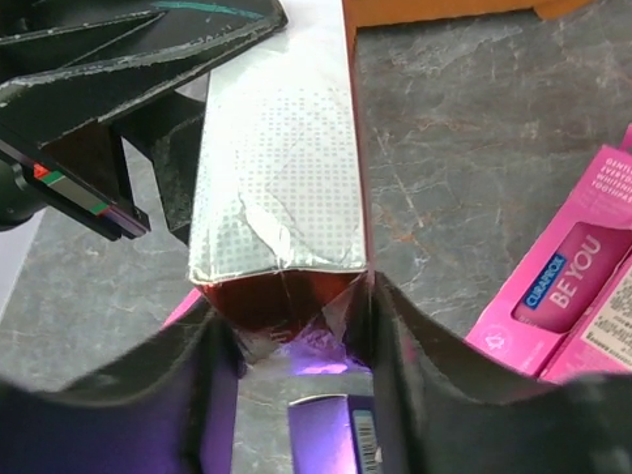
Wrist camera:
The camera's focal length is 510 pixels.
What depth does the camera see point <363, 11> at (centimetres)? 36.6 centimetres
